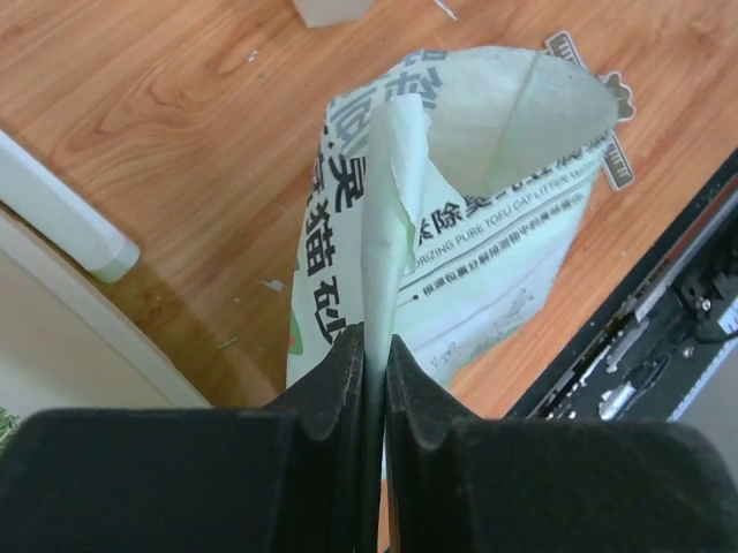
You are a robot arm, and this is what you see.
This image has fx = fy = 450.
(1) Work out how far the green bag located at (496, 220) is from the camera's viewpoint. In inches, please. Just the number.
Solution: 7.0
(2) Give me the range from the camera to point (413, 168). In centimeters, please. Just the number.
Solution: 11.7
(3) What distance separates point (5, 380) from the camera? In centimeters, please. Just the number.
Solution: 16.3
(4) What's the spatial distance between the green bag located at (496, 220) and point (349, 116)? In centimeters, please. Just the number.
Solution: 7.0
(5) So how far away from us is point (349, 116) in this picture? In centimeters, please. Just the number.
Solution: 17.4
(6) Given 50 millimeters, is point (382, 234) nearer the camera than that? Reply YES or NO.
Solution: NO
